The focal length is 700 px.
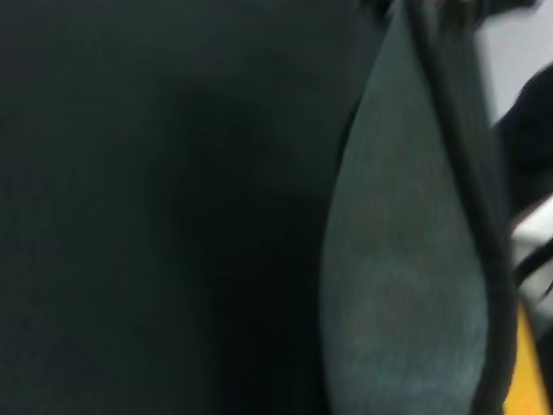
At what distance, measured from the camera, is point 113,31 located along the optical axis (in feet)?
1.446

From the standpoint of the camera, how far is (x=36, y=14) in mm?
421

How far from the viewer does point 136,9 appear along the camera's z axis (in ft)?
1.525

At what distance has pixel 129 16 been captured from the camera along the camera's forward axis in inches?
17.99

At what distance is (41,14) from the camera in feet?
1.387
